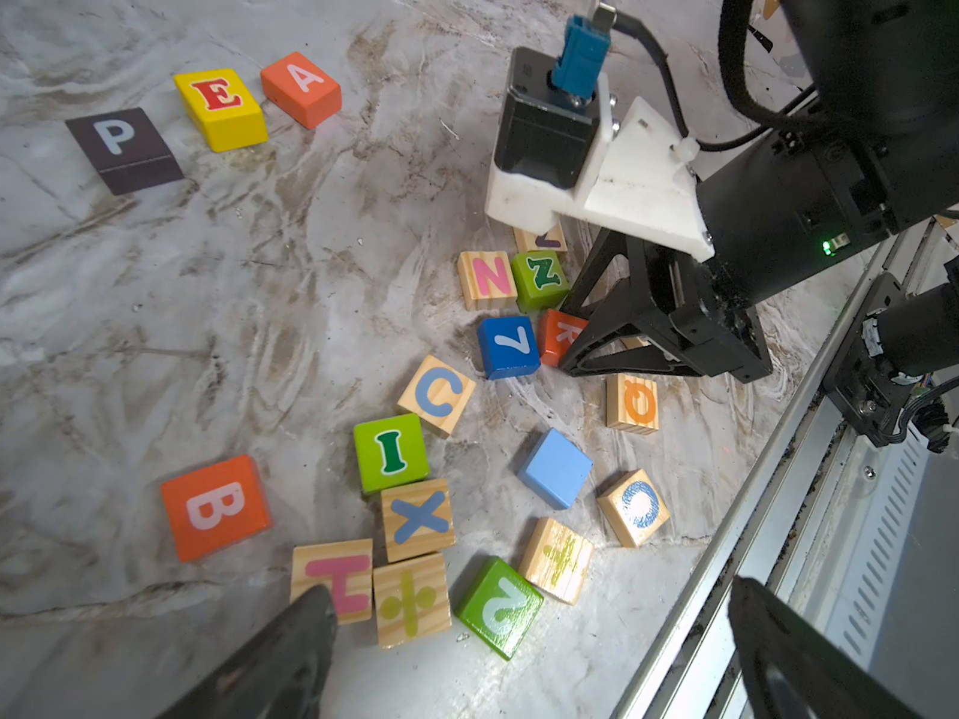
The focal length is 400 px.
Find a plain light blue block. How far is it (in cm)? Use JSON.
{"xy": [557, 470], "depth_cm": 21.4}
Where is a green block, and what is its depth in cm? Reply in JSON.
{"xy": [501, 605], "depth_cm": 18.2}
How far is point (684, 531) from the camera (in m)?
0.248
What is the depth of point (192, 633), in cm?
15.4
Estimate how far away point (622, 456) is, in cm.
24.9
